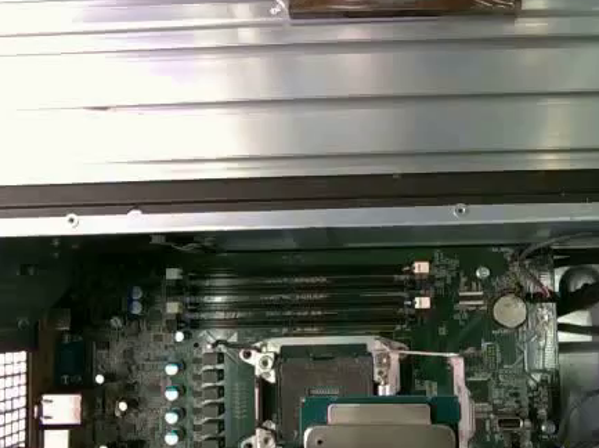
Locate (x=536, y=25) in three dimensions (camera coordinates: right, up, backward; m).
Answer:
(0.163, 0.137, -0.372)

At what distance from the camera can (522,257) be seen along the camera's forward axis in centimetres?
31.8

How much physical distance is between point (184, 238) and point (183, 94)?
12.4 cm

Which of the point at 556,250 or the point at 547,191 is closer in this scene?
the point at 547,191

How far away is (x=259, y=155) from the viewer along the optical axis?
380mm

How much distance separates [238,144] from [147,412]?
183 mm

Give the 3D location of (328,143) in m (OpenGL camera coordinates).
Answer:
(0.020, 0.054, -0.376)

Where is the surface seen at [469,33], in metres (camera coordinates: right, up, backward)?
(0.118, 0.131, -0.376)

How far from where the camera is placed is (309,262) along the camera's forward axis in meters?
0.339

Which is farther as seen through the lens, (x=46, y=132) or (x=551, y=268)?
(x=46, y=132)

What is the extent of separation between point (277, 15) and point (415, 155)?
5.45 inches

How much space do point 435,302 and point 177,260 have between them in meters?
0.161

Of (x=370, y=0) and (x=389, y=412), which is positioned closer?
(x=389, y=412)

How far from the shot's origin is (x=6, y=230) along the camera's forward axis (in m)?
0.205

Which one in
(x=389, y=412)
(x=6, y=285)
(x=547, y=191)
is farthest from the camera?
(x=6, y=285)

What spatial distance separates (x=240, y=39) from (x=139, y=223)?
234 millimetres

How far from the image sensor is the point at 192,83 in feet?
1.290

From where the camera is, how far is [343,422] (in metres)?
0.151

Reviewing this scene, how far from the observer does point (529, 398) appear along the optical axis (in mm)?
312

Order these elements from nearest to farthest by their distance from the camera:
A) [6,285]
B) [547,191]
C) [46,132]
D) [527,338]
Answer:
1. [547,191]
2. [6,285]
3. [527,338]
4. [46,132]

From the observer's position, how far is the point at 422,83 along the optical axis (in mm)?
375

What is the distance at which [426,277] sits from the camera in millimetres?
317

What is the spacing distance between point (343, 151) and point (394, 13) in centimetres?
10.1
